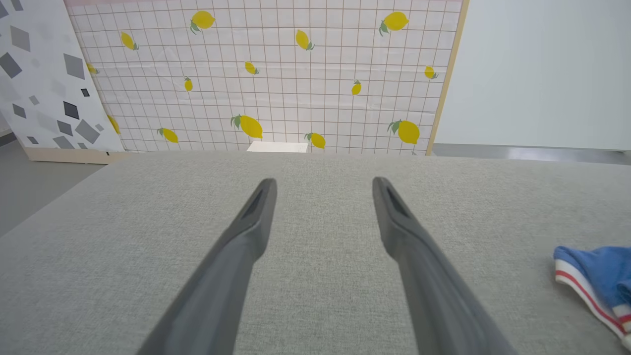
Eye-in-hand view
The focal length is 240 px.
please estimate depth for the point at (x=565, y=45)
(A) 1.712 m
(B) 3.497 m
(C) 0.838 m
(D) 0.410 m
(C) 0.838 m

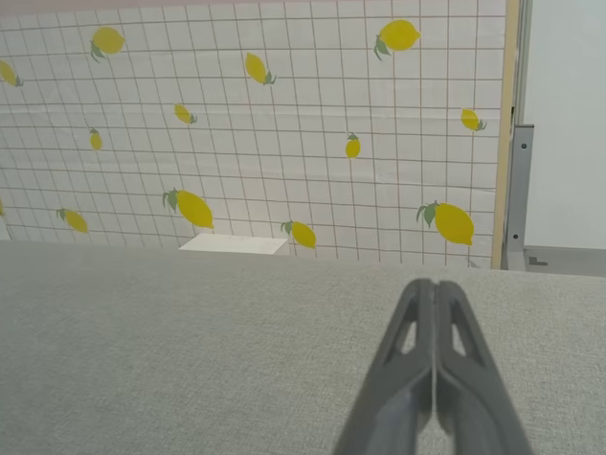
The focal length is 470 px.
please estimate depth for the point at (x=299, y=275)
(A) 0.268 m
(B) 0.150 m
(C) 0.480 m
(C) 0.480 m

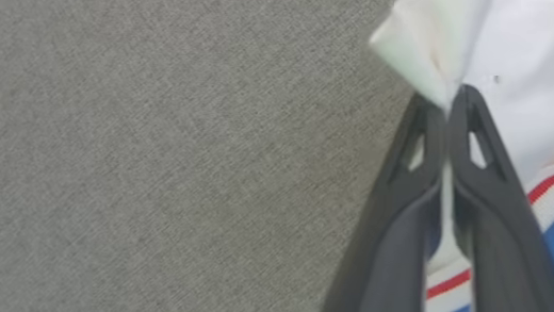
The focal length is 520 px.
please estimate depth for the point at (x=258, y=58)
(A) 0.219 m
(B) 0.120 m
(A) 0.219 m

